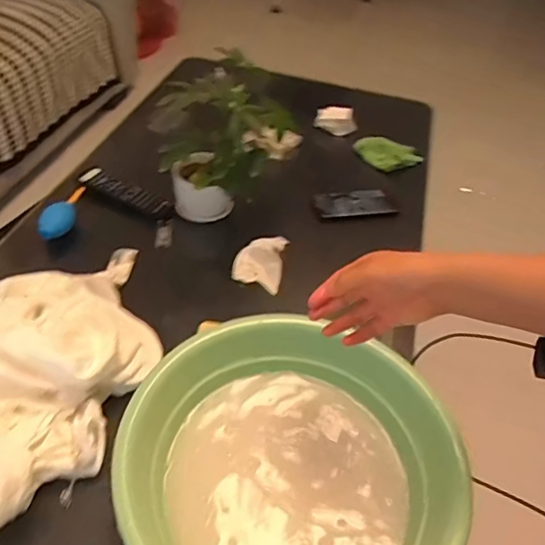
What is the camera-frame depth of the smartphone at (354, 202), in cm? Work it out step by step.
Opposite edges: (313, 207), (390, 201)
Real size parallel to the image plane ≈ 15.1 cm
Size in pixels = sqrt((390 - 313)^2 + (207 - 201)^2) = 77 px
Focal length ≈ 530 px
Depth = focal length * real size / size in pixels = 530 * 15.1 / 77 = 103.9 cm
